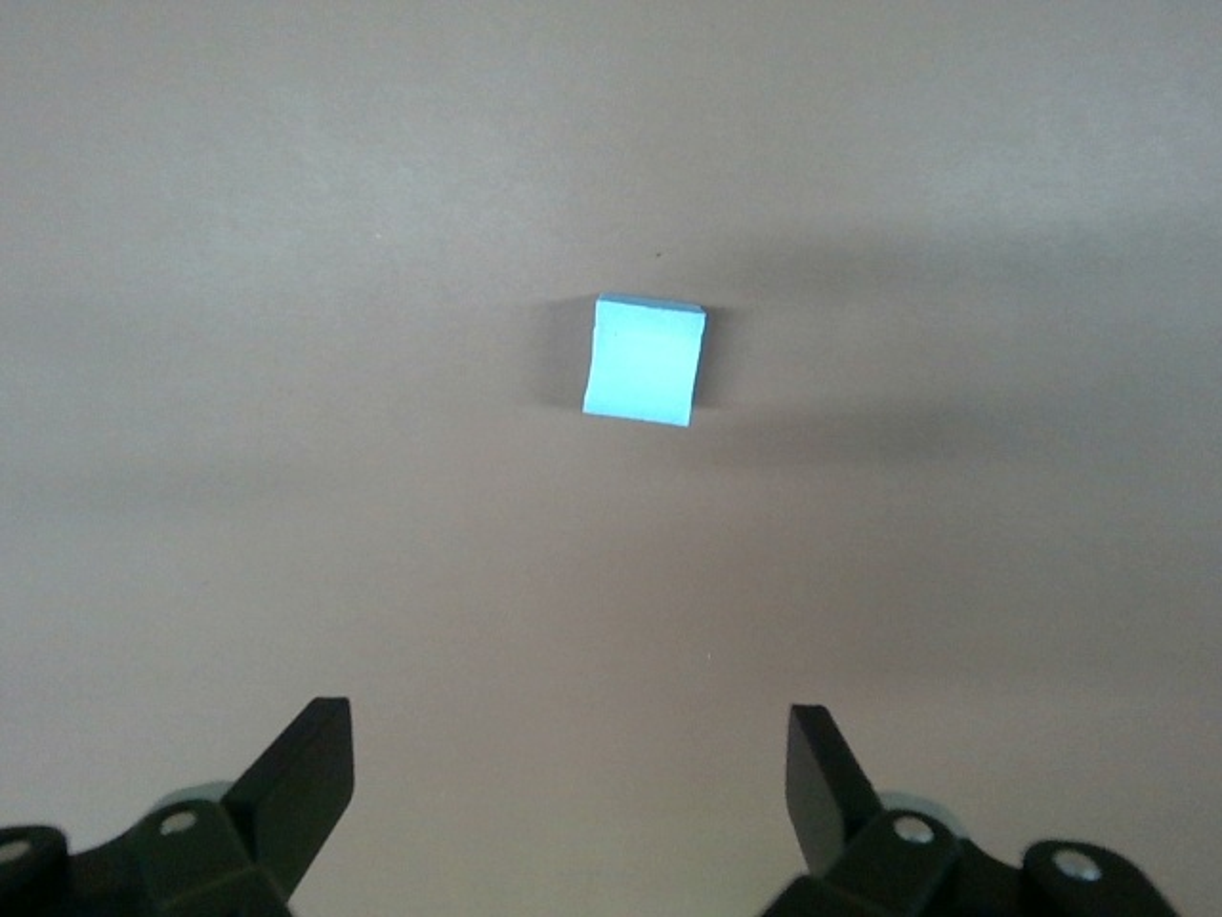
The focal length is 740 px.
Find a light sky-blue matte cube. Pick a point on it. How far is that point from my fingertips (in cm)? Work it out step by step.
Where the fingertips would meet: pixel (570, 746), depth ≈ 16.4 cm
Light sky-blue matte cube: pixel (646, 339), depth ≈ 39.4 cm
Ahead = object depth − fingertip depth = 39.4 − 16.4 = 23.0 cm
Right of the fingertips ≈ 2.6 cm
Down from the fingertips ≈ -13.0 cm
Straight-line distance = √(ahead² + right² + down²) = √(23.0² + 2.6² + (-13.0)²) = 26.5 cm
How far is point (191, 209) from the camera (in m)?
0.432
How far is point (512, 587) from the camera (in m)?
0.498
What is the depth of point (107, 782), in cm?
55.6
